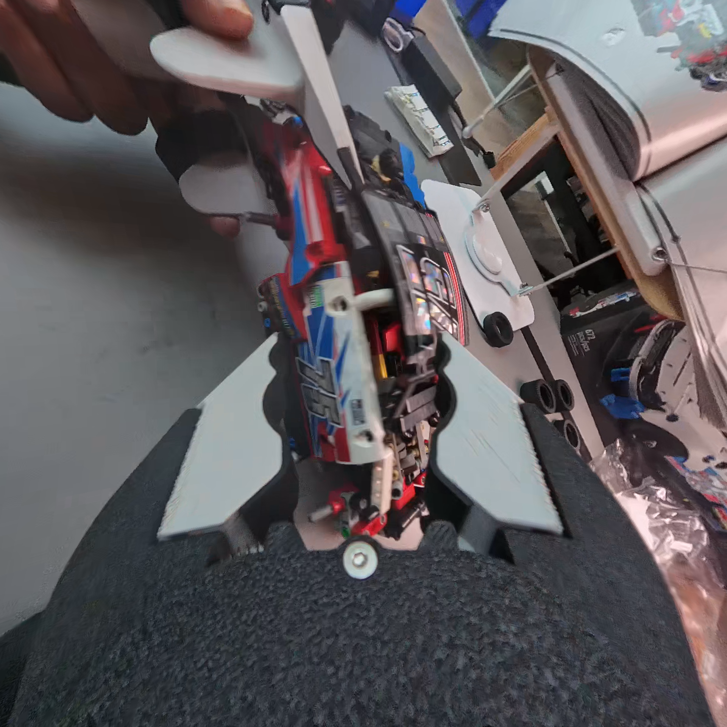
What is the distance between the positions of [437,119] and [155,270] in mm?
521

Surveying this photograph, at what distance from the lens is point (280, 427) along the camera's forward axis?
0.411 feet

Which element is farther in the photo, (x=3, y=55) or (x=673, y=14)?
(x=673, y=14)

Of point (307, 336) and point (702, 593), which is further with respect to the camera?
point (702, 593)

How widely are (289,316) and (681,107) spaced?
0.324 m

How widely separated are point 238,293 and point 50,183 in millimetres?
105

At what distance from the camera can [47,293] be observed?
0.147 meters

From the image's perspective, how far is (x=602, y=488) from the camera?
0.068 metres

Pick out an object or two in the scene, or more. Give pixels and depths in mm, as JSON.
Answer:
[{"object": "model car", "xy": [354, 354], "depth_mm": 123}, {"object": "table", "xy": [98, 314], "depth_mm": 156}]

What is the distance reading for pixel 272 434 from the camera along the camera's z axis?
3.17 inches

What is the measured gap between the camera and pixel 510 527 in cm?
6.1

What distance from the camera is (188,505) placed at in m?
0.064

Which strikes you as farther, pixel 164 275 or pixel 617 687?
pixel 164 275

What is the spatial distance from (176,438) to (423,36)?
2.307 feet

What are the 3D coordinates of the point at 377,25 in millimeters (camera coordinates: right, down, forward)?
(20, -482, 435)

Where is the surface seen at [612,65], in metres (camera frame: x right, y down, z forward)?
(0.189, -0.227, 0.232)

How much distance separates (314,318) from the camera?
0.128 m

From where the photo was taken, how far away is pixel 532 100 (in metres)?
4.158
